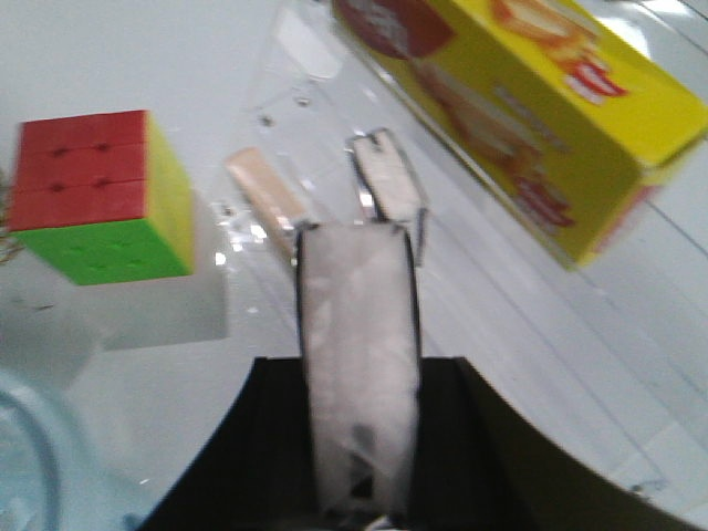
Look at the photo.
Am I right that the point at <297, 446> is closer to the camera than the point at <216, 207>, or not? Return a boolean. true
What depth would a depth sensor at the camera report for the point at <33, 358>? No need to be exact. 16 inches
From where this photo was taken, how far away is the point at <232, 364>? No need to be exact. 16 inches
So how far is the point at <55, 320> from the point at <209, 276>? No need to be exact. 5 inches
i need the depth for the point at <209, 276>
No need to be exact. 17 inches
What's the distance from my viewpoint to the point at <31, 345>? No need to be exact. 16 inches
